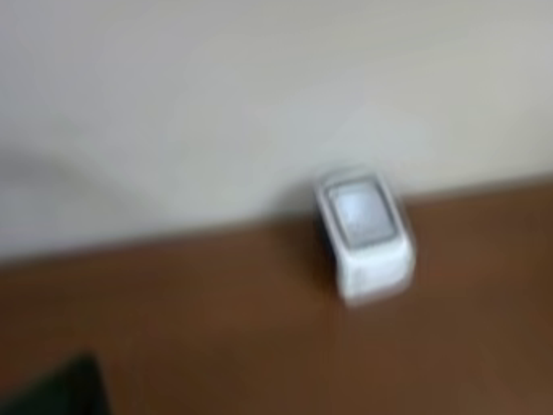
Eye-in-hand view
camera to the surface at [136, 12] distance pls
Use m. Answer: 0.454 m
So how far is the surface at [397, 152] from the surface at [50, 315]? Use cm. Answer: 43.3 cm
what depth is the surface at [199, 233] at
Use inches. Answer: 26.6 in
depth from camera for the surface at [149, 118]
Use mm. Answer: 538 mm
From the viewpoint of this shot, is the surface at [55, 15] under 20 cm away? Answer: No
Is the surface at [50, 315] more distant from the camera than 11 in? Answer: Yes
